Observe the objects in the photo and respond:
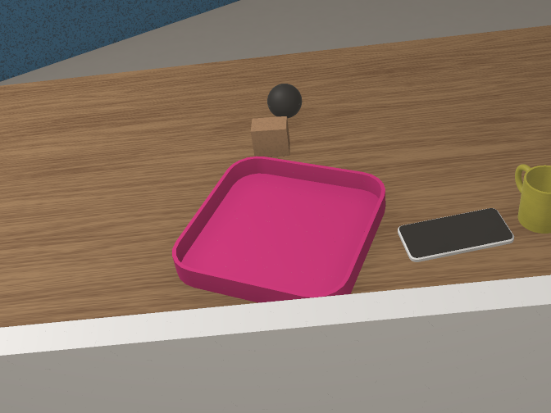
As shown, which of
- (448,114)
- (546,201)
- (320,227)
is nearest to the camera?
(546,201)

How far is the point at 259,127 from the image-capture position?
1209mm

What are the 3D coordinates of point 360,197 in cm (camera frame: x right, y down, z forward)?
(13.9, -1.4, 112.2)

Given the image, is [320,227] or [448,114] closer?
[320,227]

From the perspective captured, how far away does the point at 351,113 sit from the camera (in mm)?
1319

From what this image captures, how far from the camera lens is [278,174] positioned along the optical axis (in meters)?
1.187

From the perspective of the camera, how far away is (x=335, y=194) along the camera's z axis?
1135 millimetres

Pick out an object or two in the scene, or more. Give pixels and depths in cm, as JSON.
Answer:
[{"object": "tray", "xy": [281, 231], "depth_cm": 108.1}, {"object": "box", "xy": [270, 137], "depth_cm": 121.0}, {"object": "phone", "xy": [454, 234], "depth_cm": 102.5}, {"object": "ball", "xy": [284, 101], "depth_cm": 128.3}]

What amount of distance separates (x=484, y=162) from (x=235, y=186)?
0.426 metres

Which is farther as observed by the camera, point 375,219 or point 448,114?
point 448,114

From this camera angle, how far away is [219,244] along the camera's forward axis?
1.073 metres

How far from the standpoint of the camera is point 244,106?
4.523 ft

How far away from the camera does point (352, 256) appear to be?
40.20 inches

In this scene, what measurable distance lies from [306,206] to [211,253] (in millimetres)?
175

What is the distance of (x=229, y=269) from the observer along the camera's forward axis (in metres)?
1.030

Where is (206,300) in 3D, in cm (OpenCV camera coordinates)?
(-10.0, 13.5, 99.1)

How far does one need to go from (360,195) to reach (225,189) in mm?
226

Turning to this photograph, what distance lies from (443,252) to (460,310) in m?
0.658
